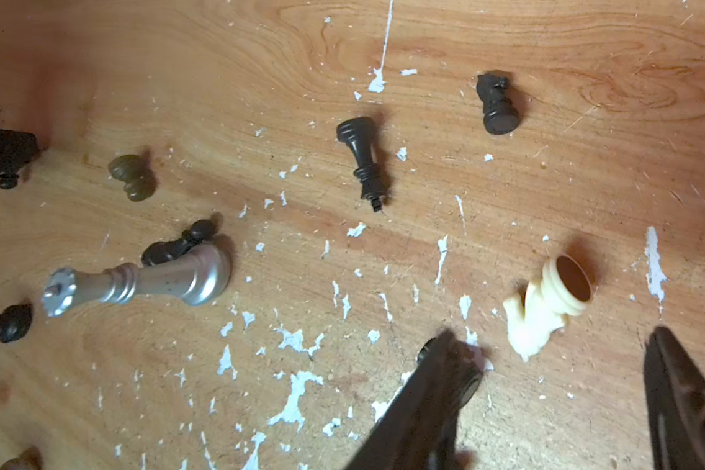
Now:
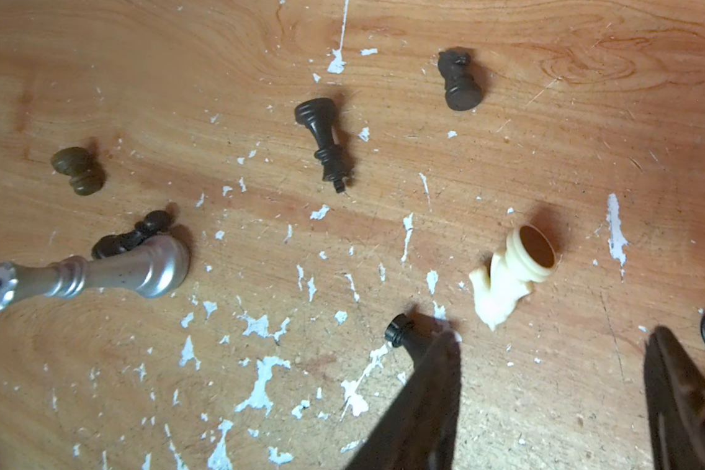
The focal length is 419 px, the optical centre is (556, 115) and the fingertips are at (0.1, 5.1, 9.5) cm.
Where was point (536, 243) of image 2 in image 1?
[571, 273]
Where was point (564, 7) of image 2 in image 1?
[604, 33]
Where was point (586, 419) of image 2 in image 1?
[619, 461]
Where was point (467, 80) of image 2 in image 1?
[505, 104]
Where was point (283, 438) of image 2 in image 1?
[314, 455]
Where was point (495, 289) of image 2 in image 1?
[529, 318]
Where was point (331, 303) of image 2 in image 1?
[365, 321]
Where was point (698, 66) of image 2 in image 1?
out of view
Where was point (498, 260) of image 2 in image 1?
[534, 289]
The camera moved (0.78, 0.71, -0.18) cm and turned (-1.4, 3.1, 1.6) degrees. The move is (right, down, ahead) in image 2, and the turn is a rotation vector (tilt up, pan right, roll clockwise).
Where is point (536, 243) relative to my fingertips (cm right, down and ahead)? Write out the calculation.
In image 1: (571, 273)
Lens distortion: small, but non-square pixels can throw off triangulation
Depth ≈ 18.0 cm
Right of the camera ≈ -0.9 cm
Down from the camera ≈ 5.2 cm
From the fingertips = (right, down, depth) − fingertips = (-0.9, 5.2, 18.0) − (0.1, 5.1, 9.5) = (-1.0, 0.1, 8.5) cm
Between the fingers? no
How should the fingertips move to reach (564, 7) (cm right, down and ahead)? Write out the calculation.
In image 1: (604, 33)
Lens distortion: small
Without the rotation = (604, 33) rotated by (1.4, -3.1, -1.6) degrees = (579, 22)
Parallax in x = 579 − 564 = 15 px
Pixels from centre = 579 − 556 = 23 px
Depth = (focal length × move right − pixels from centre × move ahead) / parallax = (419 × 0.78 − 23 × (-0.18)) / 15 = (326.82 − (-4.14)) / 15 = 330.96 / 15 = 22.1 cm
Right of the camera ≈ 0.4 cm
Down from the camera ≈ -5.3 cm
From the fingertips = (right, down, depth) − fingertips = (0.4, -5.3, 22.1) − (0.1, 5.1, 9.5) = (0.3, -10.4, 12.6) cm
Between the fingers? no
